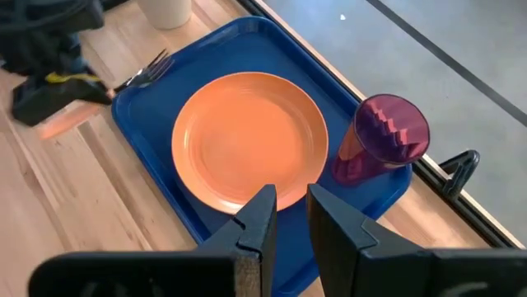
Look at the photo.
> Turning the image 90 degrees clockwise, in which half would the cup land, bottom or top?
bottom
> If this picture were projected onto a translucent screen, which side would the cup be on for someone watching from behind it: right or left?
left
